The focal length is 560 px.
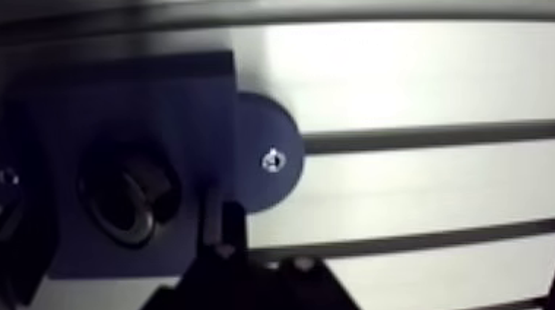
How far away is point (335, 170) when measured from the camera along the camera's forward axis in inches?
8.29

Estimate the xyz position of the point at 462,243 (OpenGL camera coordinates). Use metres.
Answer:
(0.082, -0.039, -0.237)

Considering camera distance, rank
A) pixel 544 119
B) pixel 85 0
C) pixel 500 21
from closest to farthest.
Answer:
pixel 85 0, pixel 500 21, pixel 544 119

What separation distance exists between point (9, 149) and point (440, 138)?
0.530 feet

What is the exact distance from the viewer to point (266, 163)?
7.66 inches

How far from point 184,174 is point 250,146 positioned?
27 mm

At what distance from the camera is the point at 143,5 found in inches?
6.80

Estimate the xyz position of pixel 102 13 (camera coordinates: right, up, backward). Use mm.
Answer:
(-58, 48, -178)

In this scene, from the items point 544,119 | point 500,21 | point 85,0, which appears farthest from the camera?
point 544,119

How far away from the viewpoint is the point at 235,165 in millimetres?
176

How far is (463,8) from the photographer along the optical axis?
0.625 ft

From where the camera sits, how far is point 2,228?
140 millimetres

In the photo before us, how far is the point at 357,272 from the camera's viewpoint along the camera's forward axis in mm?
236

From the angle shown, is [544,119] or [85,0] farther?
[544,119]

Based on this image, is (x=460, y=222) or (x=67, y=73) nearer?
(x=67, y=73)

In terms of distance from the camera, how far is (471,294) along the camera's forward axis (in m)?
0.251

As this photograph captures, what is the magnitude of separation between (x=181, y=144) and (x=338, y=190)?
0.071 metres

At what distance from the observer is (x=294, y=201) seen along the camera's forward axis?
21.5cm

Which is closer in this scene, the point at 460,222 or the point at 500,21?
the point at 500,21

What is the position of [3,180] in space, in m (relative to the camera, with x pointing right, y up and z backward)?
(-0.100, -0.010, -0.187)

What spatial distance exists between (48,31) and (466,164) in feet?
0.542

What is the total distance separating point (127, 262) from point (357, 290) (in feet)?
0.341

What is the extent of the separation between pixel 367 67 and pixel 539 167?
0.093 meters
